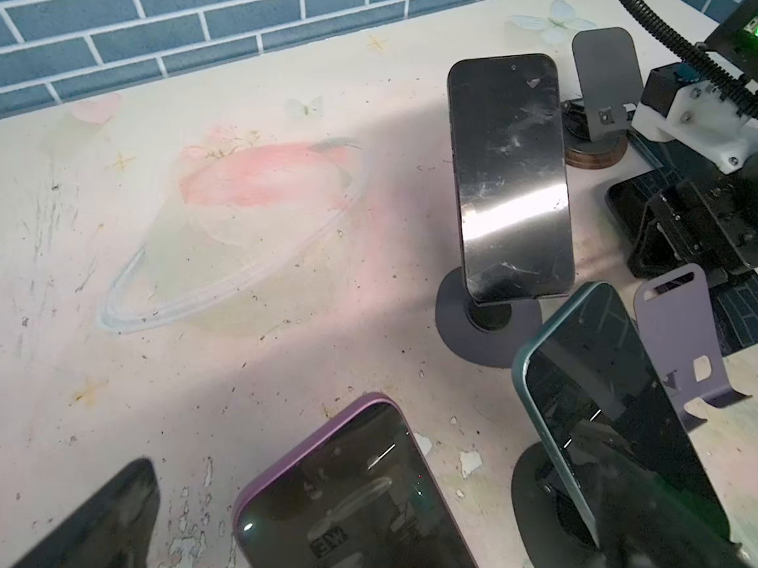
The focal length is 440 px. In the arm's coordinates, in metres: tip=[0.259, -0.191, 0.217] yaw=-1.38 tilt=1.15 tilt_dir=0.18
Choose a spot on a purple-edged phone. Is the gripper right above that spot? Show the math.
Purple-edged phone: at (346, 512)
Going straight down, the gripper lands at: (358, 532)
Offset right in the picture ≈ -0.005 m
Offset up in the picture ≈ 0.006 m
Picture right, in the arm's axes = (cos(yaw), sin(yaw)) = (cos(-1.38), sin(-1.38)) = (0.190, -0.982)
Picture up, in the arm's axes = (-sin(yaw), cos(yaw)) = (0.982, 0.190)
Move = offset right × picture right + offset up × picture up = -0.005 × (0.190, -0.982) + 0.006 × (0.982, 0.190) = (0.005, 0.006) m
New position = tip + move = (0.259, -0.191) + (0.005, 0.006) = (0.264, -0.185) m
Length of the move = √(0.005² + 0.006²) = 0.008 m
Lined up (within 0.02 m)? 0.008 < 0.02, so yes
